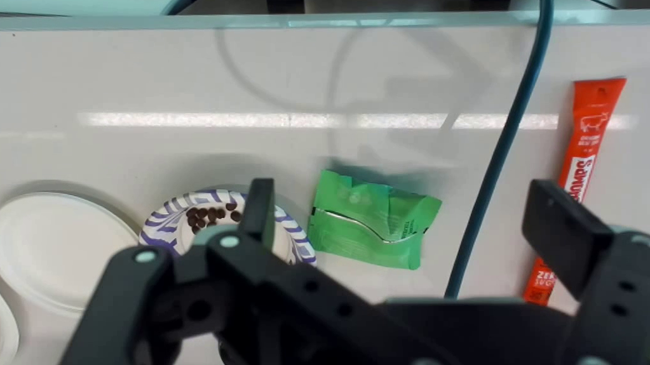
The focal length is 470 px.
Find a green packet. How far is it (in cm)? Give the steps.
Location: (372, 219)
Edge pixels: (313, 208), (422, 236)
Size in pixels = sqrt((422 - 313)**2 + (236 - 208)**2) = 113 px
Actual size ~ 9.2 cm
Depth = focal length * actual size / size in pixels = 470 * 9.2 / 113 = 38.3 cm
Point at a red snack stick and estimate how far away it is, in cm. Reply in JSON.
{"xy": [595, 92], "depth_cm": 32.7}
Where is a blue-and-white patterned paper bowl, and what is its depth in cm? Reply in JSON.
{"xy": [166, 232], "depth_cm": 39.6}
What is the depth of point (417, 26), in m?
0.317
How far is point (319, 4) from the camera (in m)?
0.424
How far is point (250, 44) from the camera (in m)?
0.331
